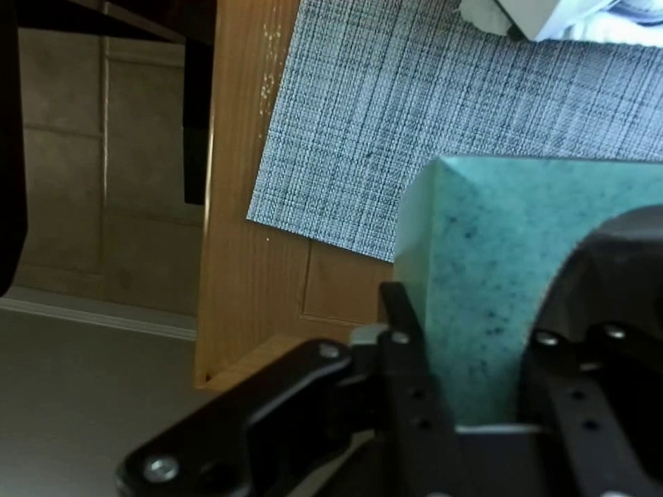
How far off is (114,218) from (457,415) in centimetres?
111.8

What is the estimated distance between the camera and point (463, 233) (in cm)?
12.3

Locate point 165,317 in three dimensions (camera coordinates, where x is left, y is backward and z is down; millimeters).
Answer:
(374, -1132, 155)

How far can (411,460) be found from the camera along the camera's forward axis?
7.7 cm

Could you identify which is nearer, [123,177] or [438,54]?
[438,54]

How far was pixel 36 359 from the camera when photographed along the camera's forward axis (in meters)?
0.94

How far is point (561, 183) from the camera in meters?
0.12

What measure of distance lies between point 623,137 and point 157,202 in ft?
3.11

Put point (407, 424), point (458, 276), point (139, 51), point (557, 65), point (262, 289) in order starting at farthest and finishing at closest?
point (139, 51) → point (262, 289) → point (557, 65) → point (458, 276) → point (407, 424)

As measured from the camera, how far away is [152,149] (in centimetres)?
106.4

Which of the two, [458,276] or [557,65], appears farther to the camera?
[557,65]

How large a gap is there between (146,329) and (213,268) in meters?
0.77

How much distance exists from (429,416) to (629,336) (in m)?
0.07

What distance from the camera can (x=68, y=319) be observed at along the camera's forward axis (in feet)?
3.58

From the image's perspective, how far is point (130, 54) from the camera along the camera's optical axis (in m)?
1.00

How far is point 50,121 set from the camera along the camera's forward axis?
1051 millimetres

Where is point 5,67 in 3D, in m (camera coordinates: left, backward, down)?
(0.224, -0.344, -0.124)

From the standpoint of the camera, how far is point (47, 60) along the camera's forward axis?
1014 millimetres

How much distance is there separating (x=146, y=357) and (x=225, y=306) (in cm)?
66.1

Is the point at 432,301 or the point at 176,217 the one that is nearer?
the point at 432,301

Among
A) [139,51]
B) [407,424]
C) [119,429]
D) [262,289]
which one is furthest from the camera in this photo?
[139,51]

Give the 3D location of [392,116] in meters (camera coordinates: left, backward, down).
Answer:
(-0.042, -0.351, -0.091)

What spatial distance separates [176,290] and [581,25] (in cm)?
100.9
